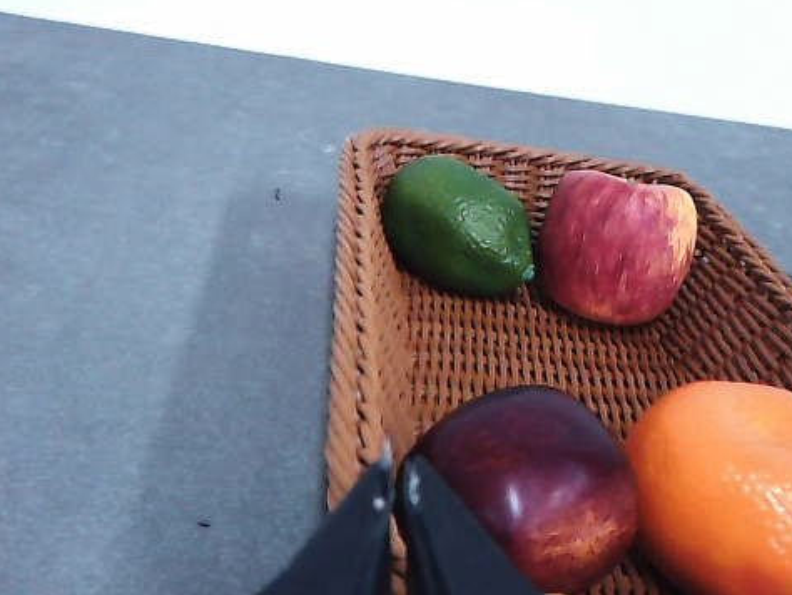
<question>If one arm comes in from the left edge of the photo and another from the right, which arm is nearer to the red-yellow apple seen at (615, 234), left or right?
a: right
b: left</question>
<answer>a</answer>
<question>Once the picture is given a quarter turn to the right, is the green avocado-like fruit seen at (456, 226) positioned higher or lower than the red-yellow apple?
a: higher
b: lower</question>
<answer>a</answer>
